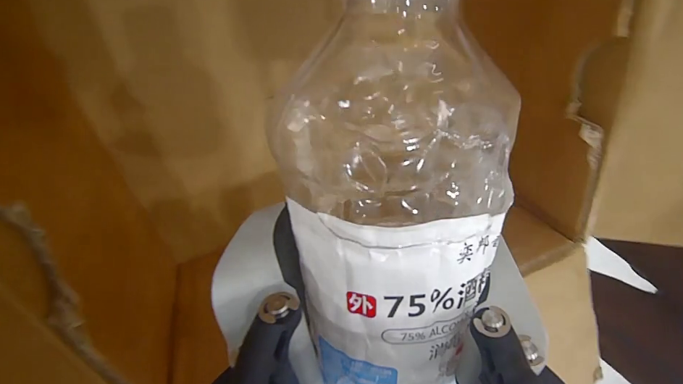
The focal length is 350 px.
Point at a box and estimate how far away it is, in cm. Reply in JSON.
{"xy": [84, 69], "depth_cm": 19.6}
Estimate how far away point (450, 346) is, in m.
0.103
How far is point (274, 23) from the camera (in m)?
0.234
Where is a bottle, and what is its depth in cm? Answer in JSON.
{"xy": [396, 198], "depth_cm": 7.7}
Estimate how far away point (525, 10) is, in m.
0.226
